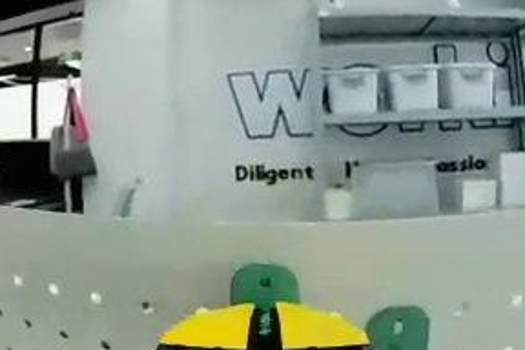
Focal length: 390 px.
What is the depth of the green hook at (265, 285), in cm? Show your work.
Physical span ~ 2.4 cm
Opposite edges: (230, 285), (298, 285)
Span in pixels = 298 - 230 = 68 px
Distance = focal length * physical span / span in pixels = 390 * 2.4 / 68 = 13.8 cm
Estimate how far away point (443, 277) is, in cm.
12.7
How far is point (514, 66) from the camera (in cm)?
234.3
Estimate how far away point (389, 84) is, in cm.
202.3
